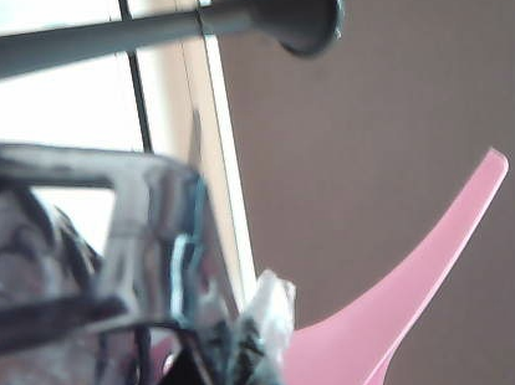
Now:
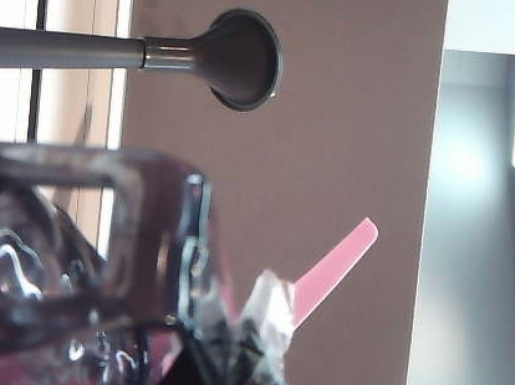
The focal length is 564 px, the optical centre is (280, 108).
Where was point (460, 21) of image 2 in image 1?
out of view
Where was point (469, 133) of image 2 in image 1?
out of view
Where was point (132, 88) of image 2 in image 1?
[230, 83]
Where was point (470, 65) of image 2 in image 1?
out of view
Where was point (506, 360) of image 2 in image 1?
out of view
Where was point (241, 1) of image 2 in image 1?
out of view
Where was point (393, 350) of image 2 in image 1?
out of view
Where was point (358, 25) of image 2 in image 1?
out of view
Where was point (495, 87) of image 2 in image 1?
out of view
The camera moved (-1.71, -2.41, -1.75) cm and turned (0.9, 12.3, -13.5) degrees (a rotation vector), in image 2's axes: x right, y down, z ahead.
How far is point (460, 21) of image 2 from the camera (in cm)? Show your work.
Match in image 1: out of view, so can't triangulate
Estimated depth: about 194.5 cm
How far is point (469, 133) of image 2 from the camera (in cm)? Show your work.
Match in image 1: out of view, so can't triangulate
Estimated depth: about 476.6 cm
